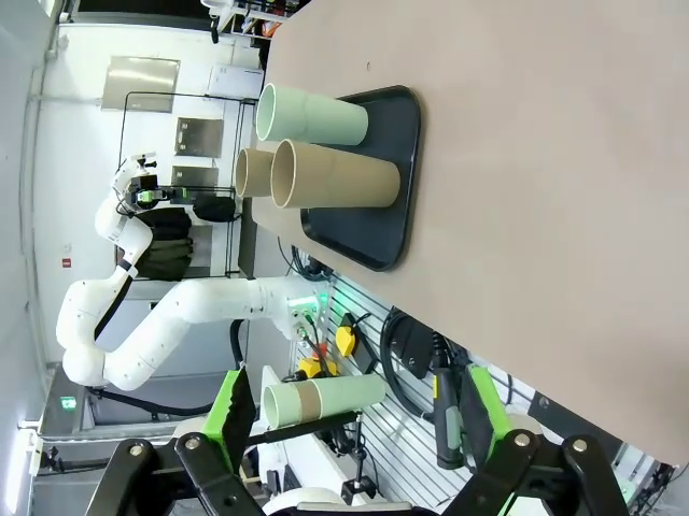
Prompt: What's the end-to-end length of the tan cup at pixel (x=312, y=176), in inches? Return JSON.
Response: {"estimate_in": 6.8}

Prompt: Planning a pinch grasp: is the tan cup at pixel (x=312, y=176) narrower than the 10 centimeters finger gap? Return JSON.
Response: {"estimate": true}

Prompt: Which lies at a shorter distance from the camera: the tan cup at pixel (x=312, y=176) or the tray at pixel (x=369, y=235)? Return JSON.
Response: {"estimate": "tan cup"}

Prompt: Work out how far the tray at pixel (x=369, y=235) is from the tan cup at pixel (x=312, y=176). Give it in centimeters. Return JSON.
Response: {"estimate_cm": 17.3}

